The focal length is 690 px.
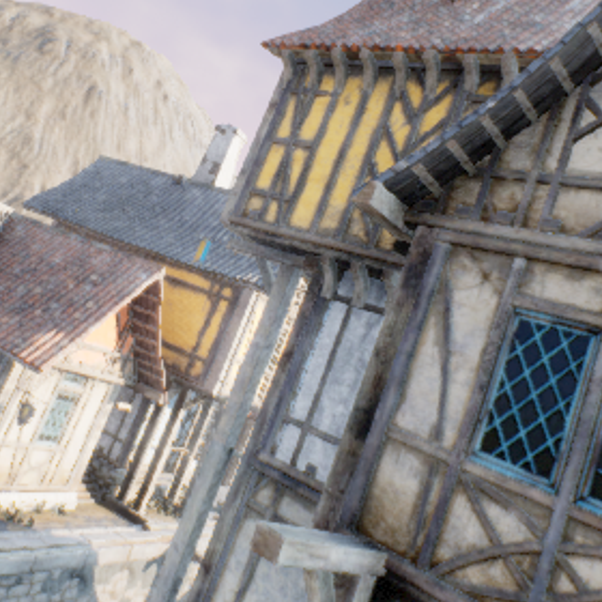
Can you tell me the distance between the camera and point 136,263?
16.7 m

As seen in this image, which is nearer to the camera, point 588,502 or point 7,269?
point 588,502

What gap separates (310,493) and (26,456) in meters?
9.39

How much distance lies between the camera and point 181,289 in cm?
2009

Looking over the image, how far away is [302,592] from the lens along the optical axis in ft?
29.9

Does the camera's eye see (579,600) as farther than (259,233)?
No

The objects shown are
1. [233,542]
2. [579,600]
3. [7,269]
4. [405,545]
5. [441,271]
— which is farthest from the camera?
[7,269]

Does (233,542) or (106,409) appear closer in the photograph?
(233,542)

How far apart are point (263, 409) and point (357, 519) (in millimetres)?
3975

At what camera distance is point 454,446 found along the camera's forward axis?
6175 millimetres

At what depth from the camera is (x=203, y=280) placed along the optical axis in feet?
65.3

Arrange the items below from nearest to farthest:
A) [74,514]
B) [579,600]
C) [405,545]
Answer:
[579,600] < [405,545] < [74,514]

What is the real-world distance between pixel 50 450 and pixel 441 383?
510 inches

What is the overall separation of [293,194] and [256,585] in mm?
5230

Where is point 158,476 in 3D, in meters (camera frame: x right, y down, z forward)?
(-4.09, 4.75, 19.93)

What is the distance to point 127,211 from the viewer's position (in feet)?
73.0

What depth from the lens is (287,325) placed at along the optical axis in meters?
21.8

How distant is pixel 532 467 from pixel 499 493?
327 millimetres

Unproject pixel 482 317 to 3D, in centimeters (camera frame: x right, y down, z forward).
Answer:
(159, 9, 640)

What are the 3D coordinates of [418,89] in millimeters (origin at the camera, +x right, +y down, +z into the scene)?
(1642, -3044, 9618)

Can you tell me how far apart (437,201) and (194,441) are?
17.1 m

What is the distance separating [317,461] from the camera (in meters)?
9.48

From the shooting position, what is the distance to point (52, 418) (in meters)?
16.5
